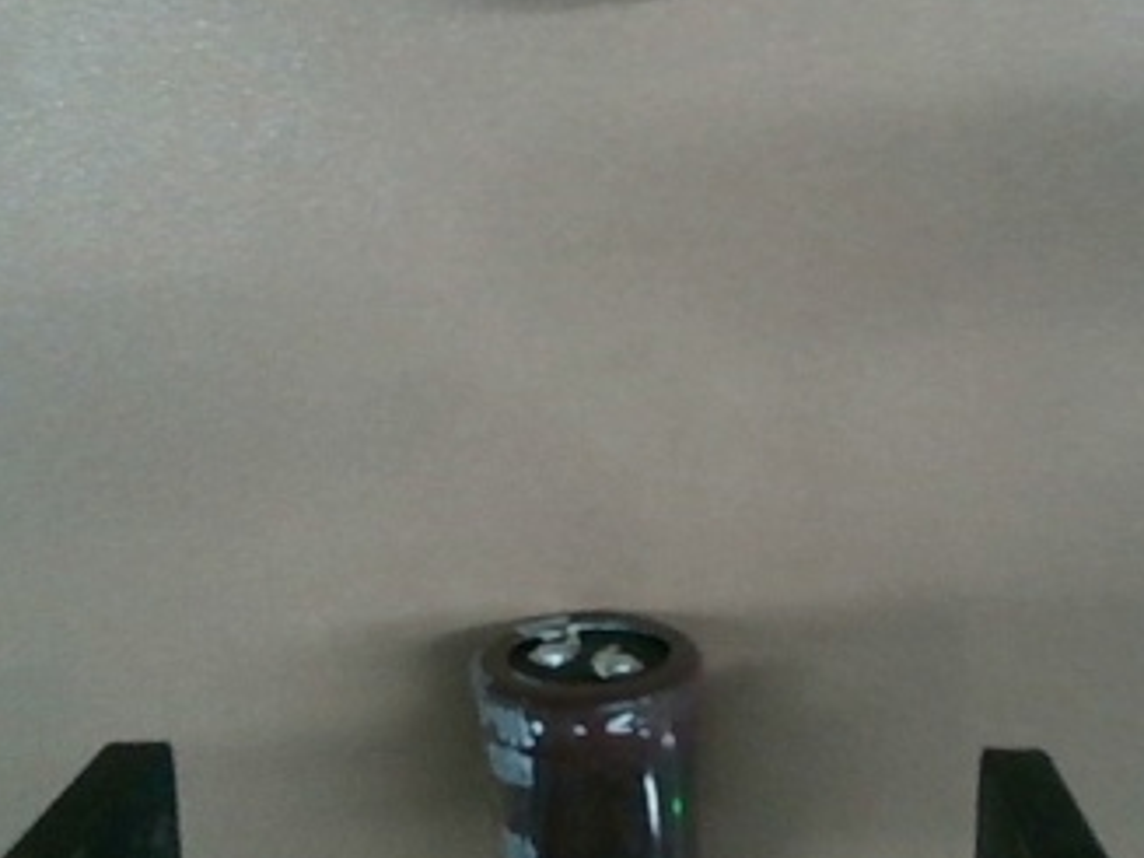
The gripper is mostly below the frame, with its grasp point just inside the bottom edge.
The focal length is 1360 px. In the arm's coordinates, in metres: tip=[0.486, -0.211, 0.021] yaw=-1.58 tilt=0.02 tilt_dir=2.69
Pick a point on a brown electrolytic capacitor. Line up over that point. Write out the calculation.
Brown electrolytic capacitor: at (585, 695)
Where the gripper would land: (577, 817)
Offset right in the image: about 0.001 m
Offset up in the image: about 0.014 m
Image right, in the arm's axes = (cos(yaw), sin(yaw)) = (cos(-1.58), sin(-1.58)) = (-0.009, -1.000)
Image up, in the arm's axes = (-sin(yaw), cos(yaw)) = (1.000, -0.009)
Move = offset right * image right + offset up * image up = 0.001 * (-0.009, -1.000) + 0.014 * (1.000, -0.009) = (0.014, -0.001) m
Goal = tip + move = (0.486, -0.211) + (0.014, -0.001) = (0.500, -0.212) m
Distance to move = sqrt(0.014^2 + (-0.001)^2) = 0.014 m
Lined up before moving (within 0.02 m)? 0.014 < 0.02, so yes
